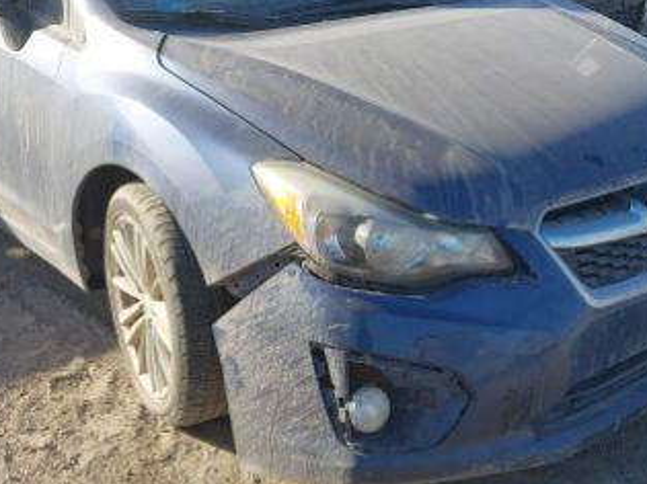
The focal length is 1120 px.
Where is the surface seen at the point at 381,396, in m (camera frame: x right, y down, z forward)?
(0.13, 0.36, 2.62)

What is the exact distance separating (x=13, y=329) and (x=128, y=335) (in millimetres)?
709

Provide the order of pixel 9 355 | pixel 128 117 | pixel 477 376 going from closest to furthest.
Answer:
pixel 477 376, pixel 128 117, pixel 9 355

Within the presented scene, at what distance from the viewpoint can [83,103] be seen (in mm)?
3240

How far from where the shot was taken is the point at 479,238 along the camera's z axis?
103 inches

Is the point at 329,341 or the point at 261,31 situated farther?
the point at 261,31

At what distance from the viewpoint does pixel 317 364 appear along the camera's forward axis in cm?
262

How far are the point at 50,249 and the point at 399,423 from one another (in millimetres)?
1519

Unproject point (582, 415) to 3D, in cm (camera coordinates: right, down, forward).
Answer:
(64, 43, 280)

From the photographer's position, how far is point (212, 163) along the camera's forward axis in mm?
2822

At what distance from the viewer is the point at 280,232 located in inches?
105

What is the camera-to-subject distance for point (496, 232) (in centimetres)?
262

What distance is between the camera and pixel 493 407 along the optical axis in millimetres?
2623

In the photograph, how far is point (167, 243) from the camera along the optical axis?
2.94m

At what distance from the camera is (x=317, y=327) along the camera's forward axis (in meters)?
2.59

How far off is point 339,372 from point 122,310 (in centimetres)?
101

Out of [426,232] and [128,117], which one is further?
[128,117]

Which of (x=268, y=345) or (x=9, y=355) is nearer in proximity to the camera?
(x=268, y=345)

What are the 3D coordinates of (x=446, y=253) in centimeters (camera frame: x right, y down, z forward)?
(28, 3, 259)

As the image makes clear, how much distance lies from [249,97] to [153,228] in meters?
0.44

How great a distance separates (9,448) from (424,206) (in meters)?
1.47

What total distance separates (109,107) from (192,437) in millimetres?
985

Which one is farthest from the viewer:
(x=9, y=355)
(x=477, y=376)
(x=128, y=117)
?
(x=9, y=355)
